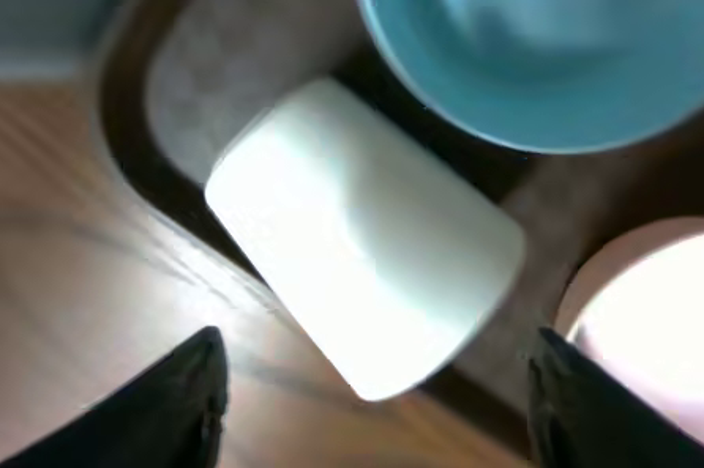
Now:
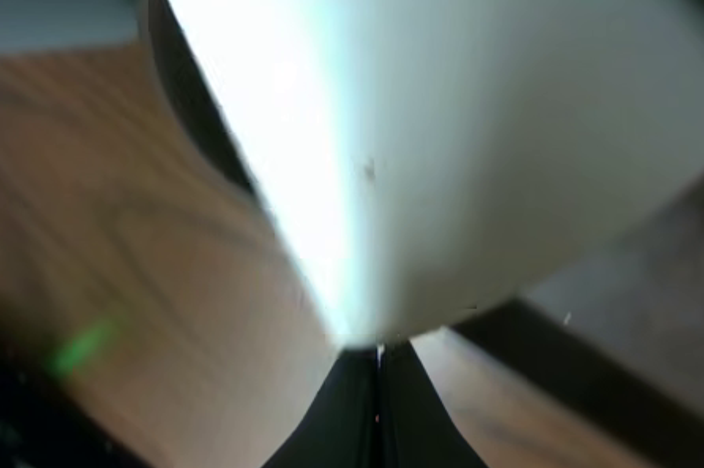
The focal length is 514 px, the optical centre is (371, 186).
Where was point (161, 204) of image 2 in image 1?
[48, 216]
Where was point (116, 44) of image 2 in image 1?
[37, 81]
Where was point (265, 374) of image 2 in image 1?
[123, 369]
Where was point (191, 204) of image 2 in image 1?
[82, 217]
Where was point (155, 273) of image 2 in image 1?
[22, 280]
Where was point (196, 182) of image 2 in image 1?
[91, 199]
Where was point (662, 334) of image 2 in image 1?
hidden
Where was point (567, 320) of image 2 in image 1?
hidden
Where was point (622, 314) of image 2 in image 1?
hidden
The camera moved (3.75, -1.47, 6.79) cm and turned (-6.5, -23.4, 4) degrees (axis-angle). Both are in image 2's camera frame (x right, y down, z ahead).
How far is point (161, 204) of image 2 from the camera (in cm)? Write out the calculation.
Match in image 1: (48, 216)
Lens distortion: small
Without the rotation = (48, 216) rotated by (6.5, 23.4, -4) degrees = (293, 169)
Disparity in x = 293 - 161 = 132 px
Pixels from centre = 293 - 371 = -78 px
Depth = (focal length · move right - pixels from centre · move ahead) / disparity = (514 · 3.75 - (-78) · 6.79) / 132 = (1927.5 - (-529.62)) / 132 = 2457.12 / 132 = 18.6 cm
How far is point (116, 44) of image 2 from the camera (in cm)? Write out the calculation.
Match in image 1: (37, 81)
Lens distortion: small
Without the rotation = (37, 81) rotated by (6.5, 23.4, -4) degrees = (272, 53)
Disparity in x = 272 - 116 = 156 px
Pixels from centre = 272 - 371 = -99 px
Depth = (focal length · move right - pixels from centre · move ahead) / disparity = (514 · 3.75 - (-99) · 6.79) / 156 = (1927.5 - (-672.21)) / 156 = 2599.71 / 156 = 16.7 cm
